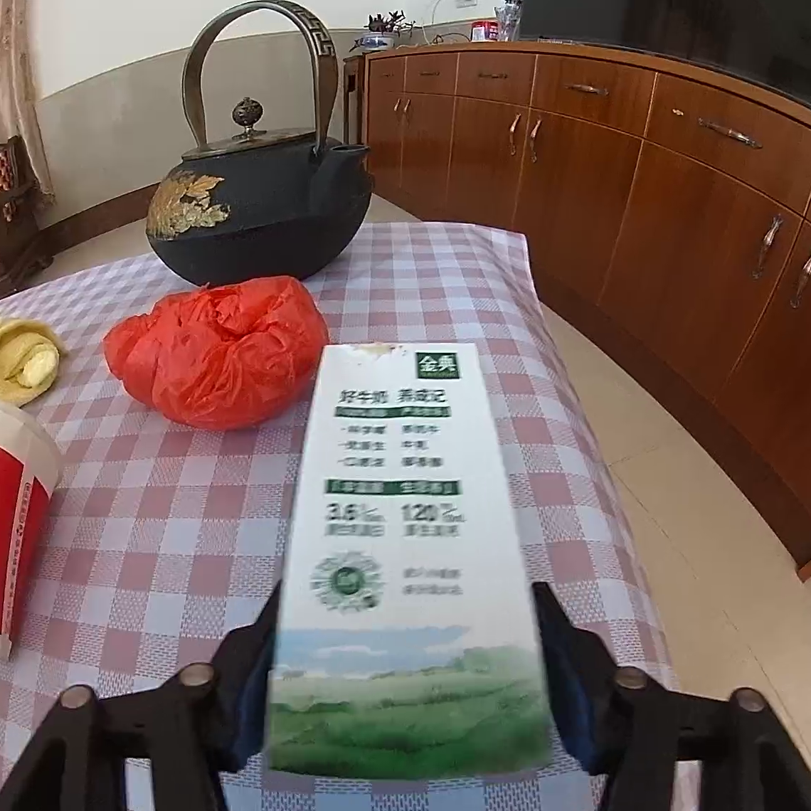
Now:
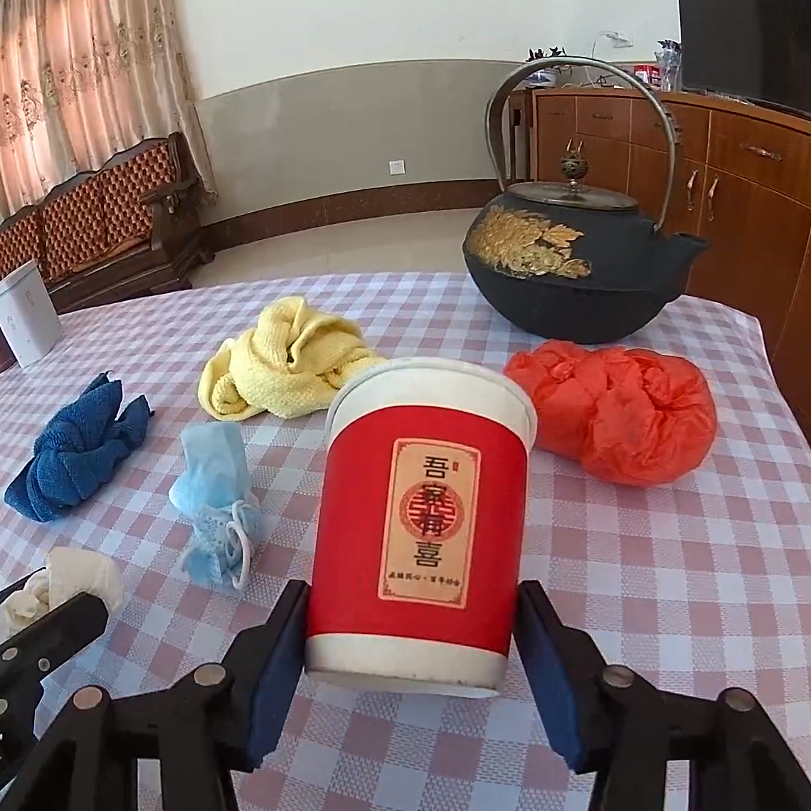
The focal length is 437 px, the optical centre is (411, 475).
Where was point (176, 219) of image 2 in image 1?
[13, 227]
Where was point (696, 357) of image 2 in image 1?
[399, 279]
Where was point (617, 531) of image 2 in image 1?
[208, 483]
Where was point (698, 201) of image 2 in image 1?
[520, 144]
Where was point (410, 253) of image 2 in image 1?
hidden
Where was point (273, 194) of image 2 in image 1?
[107, 188]
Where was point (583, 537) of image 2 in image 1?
[172, 494]
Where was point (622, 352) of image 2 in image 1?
[201, 289]
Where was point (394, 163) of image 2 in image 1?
hidden
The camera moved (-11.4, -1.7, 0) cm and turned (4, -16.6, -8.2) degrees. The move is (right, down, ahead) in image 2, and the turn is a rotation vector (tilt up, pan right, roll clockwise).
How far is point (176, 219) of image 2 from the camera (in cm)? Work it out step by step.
In image 1: (13, 227)
Lens distortion: too large to triangulate
Estimated depth ≈ 165.3 cm
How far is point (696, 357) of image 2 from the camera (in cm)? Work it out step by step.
In image 1: (399, 279)
Lens distortion: too large to triangulate
Estimated depth ≈ 24.7 cm
